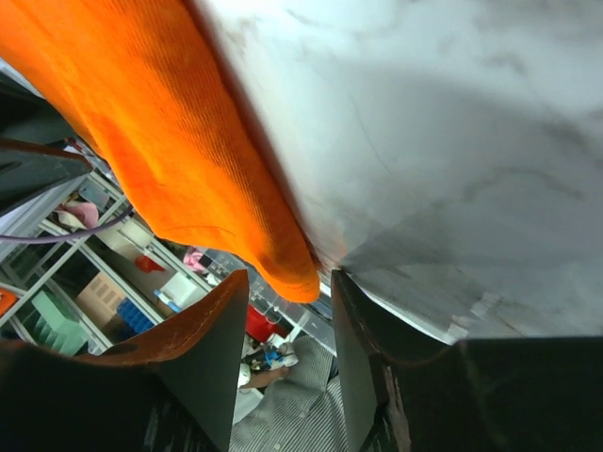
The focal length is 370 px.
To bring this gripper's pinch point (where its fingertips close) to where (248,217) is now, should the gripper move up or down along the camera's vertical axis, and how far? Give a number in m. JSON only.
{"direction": "up", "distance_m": 0.023}

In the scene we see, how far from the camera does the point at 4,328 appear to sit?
2.364 m

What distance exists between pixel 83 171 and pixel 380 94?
24.0 centimetres

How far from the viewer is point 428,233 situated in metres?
0.072

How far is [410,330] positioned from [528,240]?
0.039 metres

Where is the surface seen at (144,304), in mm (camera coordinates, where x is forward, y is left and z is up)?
(2264, 981, -472)

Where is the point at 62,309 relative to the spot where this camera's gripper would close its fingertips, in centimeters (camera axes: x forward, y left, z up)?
(214.6, 150.9, -49.1)

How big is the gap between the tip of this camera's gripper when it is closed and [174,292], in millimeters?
2307

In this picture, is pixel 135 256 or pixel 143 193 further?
pixel 135 256

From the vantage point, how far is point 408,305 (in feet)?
0.407

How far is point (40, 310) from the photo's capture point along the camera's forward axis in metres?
2.311

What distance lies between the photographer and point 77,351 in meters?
2.351

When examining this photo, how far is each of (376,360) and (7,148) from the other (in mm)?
239

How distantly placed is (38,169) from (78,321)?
247.0 centimetres

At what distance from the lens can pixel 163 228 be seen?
0.579 feet

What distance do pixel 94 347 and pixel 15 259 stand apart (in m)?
0.976

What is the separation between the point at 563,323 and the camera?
67 millimetres

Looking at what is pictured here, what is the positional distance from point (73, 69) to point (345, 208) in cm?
8.6

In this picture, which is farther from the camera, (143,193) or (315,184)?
(143,193)

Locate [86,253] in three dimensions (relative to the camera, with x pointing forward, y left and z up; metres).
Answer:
(2.529, 1.502, -0.178)

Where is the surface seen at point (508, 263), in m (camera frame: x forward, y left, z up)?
(0.062, -0.035, -0.006)

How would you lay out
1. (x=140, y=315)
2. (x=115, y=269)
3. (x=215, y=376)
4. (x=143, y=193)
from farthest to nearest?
(x=115, y=269)
(x=140, y=315)
(x=143, y=193)
(x=215, y=376)

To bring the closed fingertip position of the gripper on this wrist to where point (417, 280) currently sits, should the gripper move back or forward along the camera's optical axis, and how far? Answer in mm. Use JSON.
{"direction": "back", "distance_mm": 51}

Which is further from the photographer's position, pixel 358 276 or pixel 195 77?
pixel 358 276

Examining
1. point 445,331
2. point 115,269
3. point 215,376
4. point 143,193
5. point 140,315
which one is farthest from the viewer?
point 115,269

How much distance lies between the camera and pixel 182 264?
2321mm

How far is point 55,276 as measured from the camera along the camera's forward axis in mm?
2497
